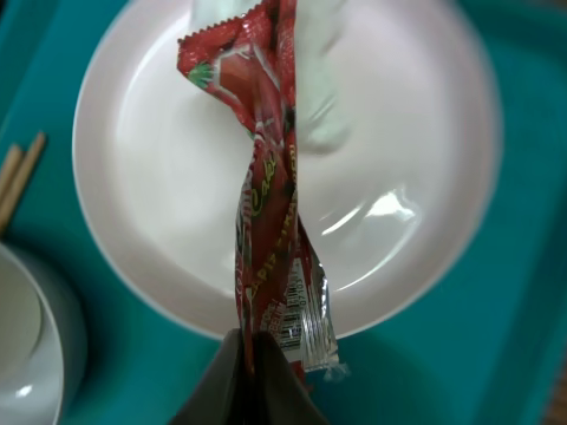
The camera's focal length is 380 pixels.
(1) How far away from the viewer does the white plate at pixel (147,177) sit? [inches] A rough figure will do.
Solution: 7 inches
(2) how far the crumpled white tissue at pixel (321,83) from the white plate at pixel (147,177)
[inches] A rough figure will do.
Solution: 4 inches
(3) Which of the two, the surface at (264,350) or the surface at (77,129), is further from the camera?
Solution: the surface at (77,129)
